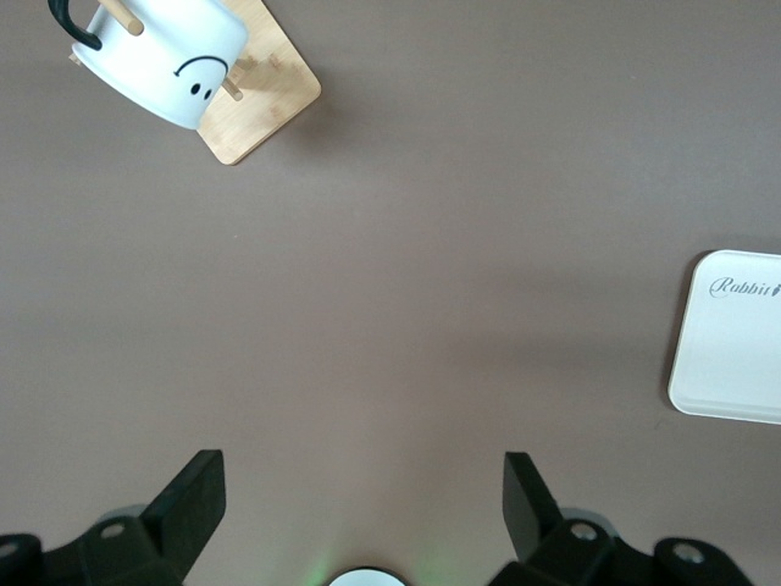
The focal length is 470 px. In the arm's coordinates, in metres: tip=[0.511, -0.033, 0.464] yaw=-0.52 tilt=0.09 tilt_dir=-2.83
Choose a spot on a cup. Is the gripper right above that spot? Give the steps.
Cup: at (172, 66)
Spot straight below the gripper: (407, 291)
Offset right in the image: about -0.152 m
Offset up in the image: about 0.200 m
Image right, in the arm's axes = (cos(yaw), sin(yaw)) = (cos(-0.52), sin(-0.52)) = (0.868, -0.497)
Image up, in the arm's axes = (-sin(yaw), cos(yaw)) = (0.497, 0.868)
Move = offset right * image right + offset up * image up = -0.152 * (0.868, -0.497) + 0.200 * (0.497, 0.868) = (-0.033, 0.249) m
New position = tip + move = (0.511, -0.033) + (-0.033, 0.249) = (0.478, 0.216) m
Length of the move = sqrt((-0.033)^2 + 0.249^2) = 0.251 m
Lined up (within 0.02 m)? 0.251 >= 0.02, so no
